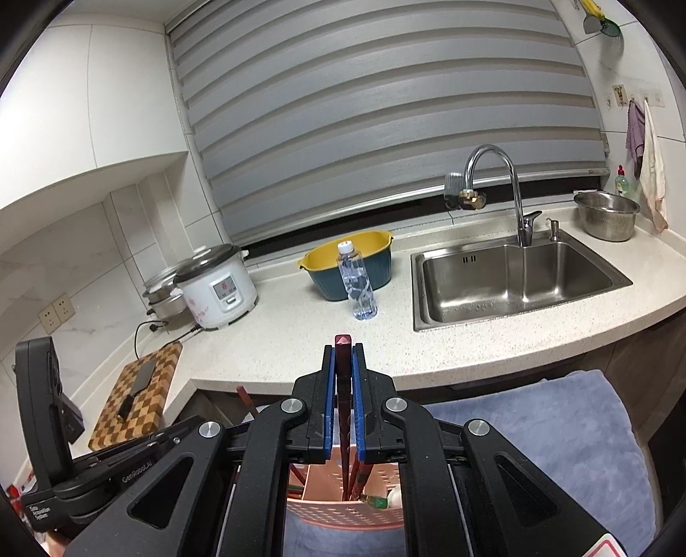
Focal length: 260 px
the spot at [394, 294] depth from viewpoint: 67.6 centimeters
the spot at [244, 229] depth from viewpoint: 106.5 centimeters
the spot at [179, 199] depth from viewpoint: 100.7 centimeters
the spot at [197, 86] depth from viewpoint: 77.1 centimeters
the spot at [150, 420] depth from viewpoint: 41.8 centimeters
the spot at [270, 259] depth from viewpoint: 112.6 centimeters
